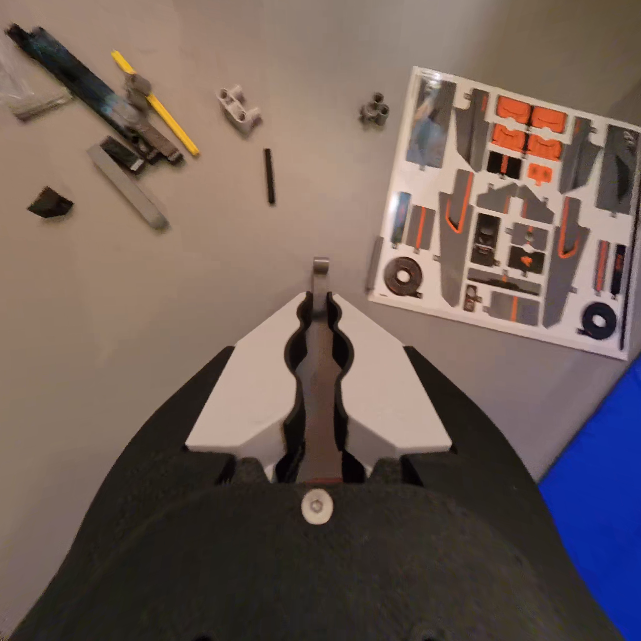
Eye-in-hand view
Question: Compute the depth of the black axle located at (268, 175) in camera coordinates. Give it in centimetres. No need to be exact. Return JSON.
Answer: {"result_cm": 15}

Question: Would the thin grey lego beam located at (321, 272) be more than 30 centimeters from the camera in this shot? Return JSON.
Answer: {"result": false}

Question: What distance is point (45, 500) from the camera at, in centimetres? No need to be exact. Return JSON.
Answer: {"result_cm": 14}

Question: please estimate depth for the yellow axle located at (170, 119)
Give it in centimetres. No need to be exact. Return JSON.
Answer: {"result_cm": 15}

